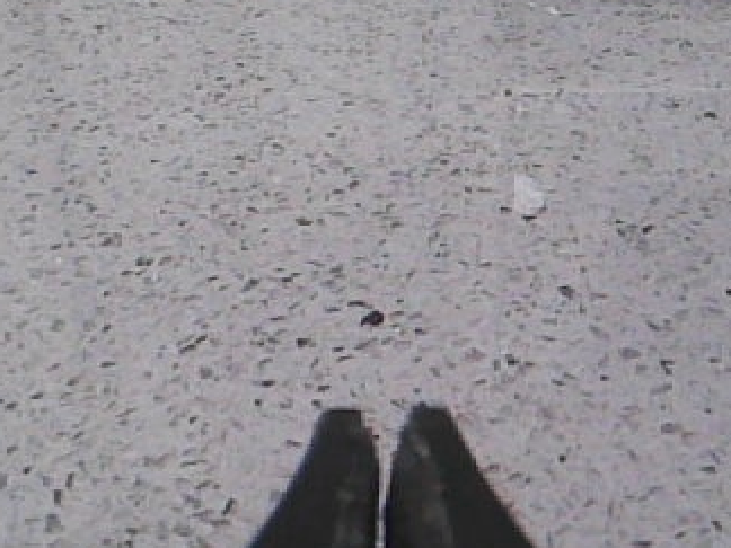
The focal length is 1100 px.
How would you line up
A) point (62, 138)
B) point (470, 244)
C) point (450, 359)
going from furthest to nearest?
point (62, 138)
point (470, 244)
point (450, 359)

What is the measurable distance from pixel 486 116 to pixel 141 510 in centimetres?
12.2

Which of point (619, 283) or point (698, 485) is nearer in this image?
point (698, 485)

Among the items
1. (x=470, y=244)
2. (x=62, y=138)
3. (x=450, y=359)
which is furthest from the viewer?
(x=62, y=138)

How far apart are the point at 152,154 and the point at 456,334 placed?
86 millimetres

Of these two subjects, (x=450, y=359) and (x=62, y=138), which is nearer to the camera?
(x=450, y=359)

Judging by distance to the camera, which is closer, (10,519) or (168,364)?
(10,519)

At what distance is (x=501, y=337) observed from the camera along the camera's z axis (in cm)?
19.4

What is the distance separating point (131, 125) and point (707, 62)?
0.450 ft

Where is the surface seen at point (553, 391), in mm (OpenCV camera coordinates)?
(31, 19, 184)

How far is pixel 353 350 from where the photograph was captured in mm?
193

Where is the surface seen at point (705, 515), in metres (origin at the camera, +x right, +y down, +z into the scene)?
(0.049, 0.035, 0.165)

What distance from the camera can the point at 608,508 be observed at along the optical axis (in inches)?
6.55

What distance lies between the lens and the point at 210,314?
0.660 ft

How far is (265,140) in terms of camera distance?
243 millimetres

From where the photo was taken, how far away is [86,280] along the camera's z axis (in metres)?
0.209

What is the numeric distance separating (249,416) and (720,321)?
83mm

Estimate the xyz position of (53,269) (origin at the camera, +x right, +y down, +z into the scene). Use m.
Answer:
(-0.059, -0.001, 0.212)

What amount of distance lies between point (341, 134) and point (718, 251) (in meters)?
0.085

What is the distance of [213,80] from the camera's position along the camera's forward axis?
0.264m

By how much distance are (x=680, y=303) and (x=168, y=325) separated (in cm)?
9.1

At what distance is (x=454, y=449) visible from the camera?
10.0cm

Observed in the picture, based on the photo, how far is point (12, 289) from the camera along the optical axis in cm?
20.8
